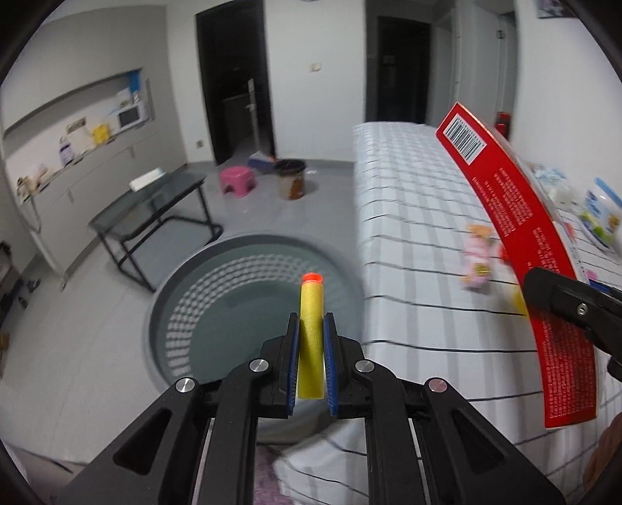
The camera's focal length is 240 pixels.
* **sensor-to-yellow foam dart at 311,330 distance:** 11.9 cm
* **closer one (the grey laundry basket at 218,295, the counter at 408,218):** The counter
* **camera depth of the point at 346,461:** 12.5 cm
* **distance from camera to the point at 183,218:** 173.1 cm
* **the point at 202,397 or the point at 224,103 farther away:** The point at 224,103
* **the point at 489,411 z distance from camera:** 12.1 cm
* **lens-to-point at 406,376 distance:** 15.7 cm
